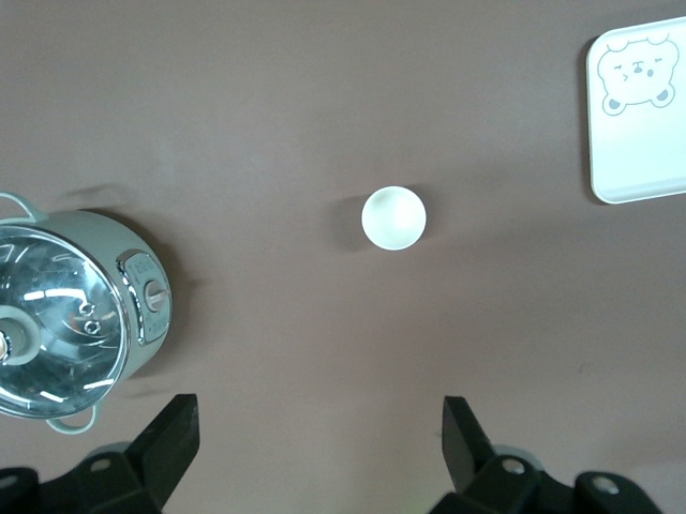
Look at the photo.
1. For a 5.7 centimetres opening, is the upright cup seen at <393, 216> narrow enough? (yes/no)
no
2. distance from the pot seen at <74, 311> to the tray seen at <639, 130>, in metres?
0.78 metres
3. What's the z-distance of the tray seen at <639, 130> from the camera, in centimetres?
55 centimetres
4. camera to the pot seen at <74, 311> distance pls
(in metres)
0.53 metres
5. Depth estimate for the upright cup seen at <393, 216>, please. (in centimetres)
52 centimetres
